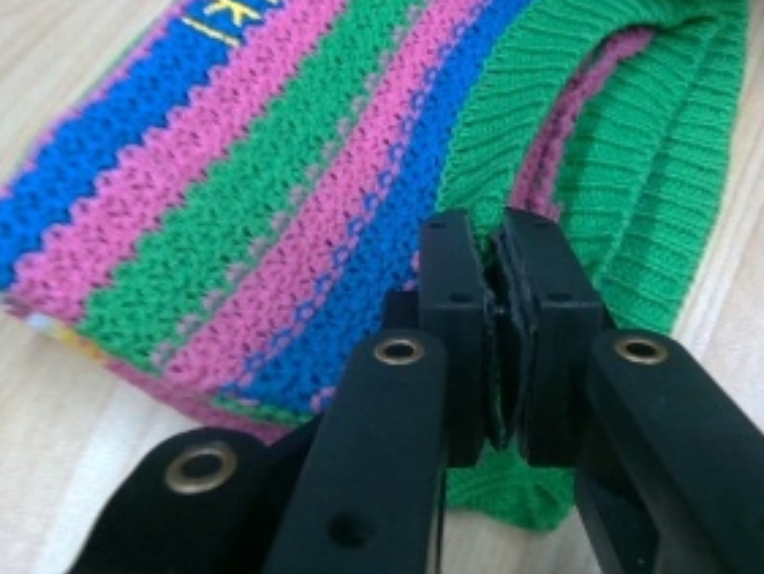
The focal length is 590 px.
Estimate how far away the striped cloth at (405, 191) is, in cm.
12.0
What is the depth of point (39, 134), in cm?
15.8
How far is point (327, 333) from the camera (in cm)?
10.2
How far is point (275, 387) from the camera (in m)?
0.097
